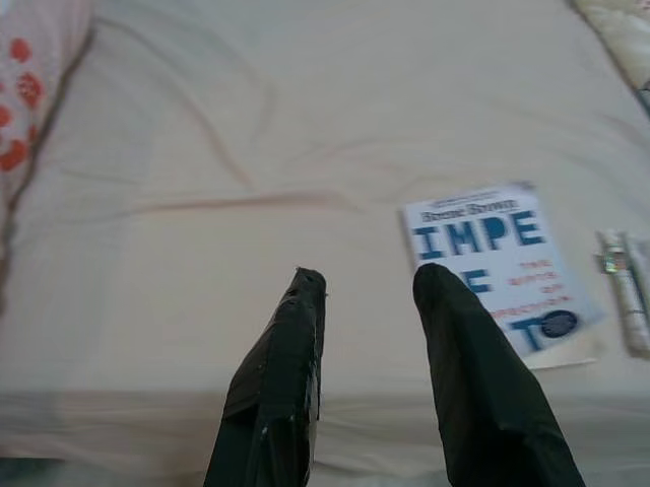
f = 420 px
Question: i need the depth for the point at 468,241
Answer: 11.6 inches

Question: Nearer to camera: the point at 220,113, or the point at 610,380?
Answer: The point at 610,380

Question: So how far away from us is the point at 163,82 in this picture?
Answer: 15.6 inches

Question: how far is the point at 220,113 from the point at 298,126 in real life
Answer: 2.9 inches

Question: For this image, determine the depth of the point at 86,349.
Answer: 10.3 inches

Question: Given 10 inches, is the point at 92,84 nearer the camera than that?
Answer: No

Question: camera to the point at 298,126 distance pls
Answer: 14.5 inches

